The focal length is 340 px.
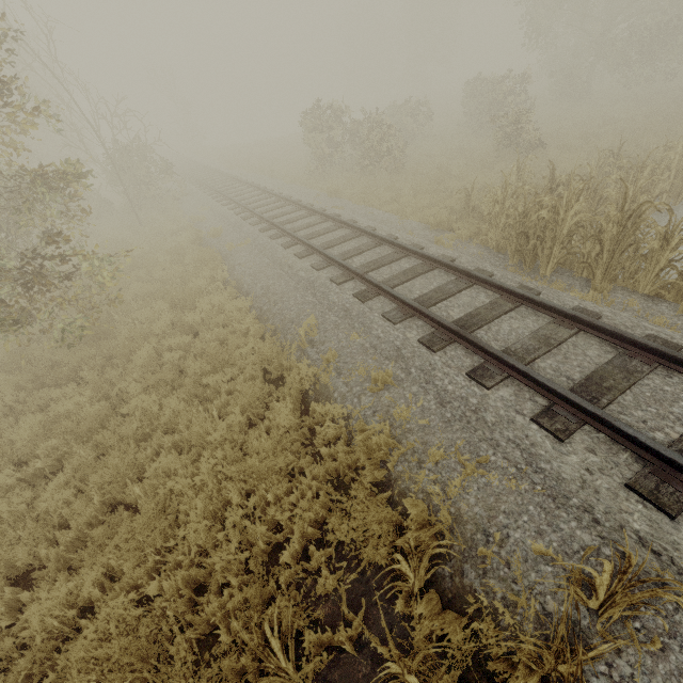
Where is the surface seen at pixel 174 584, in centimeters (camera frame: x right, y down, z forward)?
(-183, 266, 375)

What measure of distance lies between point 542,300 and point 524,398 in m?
2.08

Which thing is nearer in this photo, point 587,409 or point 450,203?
point 587,409

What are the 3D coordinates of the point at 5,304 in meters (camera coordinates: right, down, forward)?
(-6.49, -0.71, 6.60)

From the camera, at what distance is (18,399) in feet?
22.9

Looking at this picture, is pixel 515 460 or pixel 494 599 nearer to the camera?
pixel 494 599

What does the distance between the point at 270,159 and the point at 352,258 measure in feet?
69.3

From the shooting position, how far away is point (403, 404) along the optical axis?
15.0 feet

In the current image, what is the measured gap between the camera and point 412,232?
32.1ft

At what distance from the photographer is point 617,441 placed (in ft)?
12.1

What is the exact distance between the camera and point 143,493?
4.79m

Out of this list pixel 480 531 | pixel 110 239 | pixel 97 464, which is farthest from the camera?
pixel 110 239

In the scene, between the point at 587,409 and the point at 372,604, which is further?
the point at 587,409

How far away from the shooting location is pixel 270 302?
7.95 m

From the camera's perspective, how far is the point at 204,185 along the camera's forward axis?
1969cm

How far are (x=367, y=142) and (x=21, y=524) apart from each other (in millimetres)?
16936

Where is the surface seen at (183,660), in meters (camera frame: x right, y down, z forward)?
(-1.42, 2.86, 3.07)

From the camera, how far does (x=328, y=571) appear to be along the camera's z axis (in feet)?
12.4

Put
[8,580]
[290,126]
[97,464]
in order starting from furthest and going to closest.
1. [290,126]
2. [97,464]
3. [8,580]

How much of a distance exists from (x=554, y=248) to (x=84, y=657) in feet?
28.8

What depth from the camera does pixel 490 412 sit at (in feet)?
14.3

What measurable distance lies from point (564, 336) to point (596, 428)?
67.1 inches

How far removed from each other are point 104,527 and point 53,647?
1.10m
